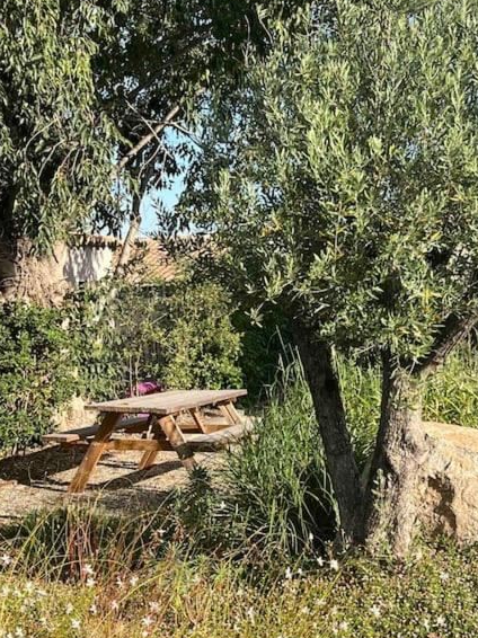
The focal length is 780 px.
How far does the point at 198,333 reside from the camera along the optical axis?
11935mm

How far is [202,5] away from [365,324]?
5.03m

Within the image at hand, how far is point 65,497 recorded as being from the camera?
21.4 feet

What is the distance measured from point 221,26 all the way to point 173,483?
4.19 meters

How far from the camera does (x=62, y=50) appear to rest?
6407 mm

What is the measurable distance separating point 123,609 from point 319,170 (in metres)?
2.14

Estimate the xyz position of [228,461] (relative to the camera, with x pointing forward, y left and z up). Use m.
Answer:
(5.36, 0.07, -0.98)

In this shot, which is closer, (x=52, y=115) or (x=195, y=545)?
(x=195, y=545)

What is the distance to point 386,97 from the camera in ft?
11.1

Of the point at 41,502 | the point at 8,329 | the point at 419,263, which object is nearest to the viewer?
the point at 419,263

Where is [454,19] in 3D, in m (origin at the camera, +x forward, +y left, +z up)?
(3.54, -0.97, 1.35)

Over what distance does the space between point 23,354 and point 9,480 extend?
126 cm

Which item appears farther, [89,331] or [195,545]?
[89,331]

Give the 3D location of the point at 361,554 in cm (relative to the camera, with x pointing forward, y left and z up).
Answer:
(418, -66, -126)

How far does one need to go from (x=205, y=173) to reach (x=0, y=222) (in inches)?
219

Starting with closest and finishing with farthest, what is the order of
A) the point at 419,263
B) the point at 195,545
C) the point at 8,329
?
1. the point at 419,263
2. the point at 195,545
3. the point at 8,329

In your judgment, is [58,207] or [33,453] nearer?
[58,207]

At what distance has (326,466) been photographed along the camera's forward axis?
4.61 metres

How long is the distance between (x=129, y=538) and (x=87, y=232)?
17.1 feet

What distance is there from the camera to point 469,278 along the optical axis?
138 inches

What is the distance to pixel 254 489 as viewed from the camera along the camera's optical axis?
15.9ft

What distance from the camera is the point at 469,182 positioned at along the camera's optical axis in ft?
11.2

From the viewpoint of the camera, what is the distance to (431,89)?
3345mm
